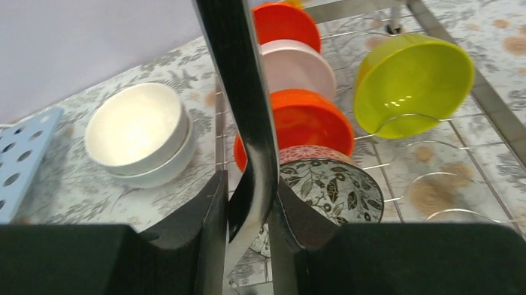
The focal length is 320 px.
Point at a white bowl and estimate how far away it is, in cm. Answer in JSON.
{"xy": [137, 130], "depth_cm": 40.1}
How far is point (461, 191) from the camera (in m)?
0.330
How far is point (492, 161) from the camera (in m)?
0.343
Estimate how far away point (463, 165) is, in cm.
34.6
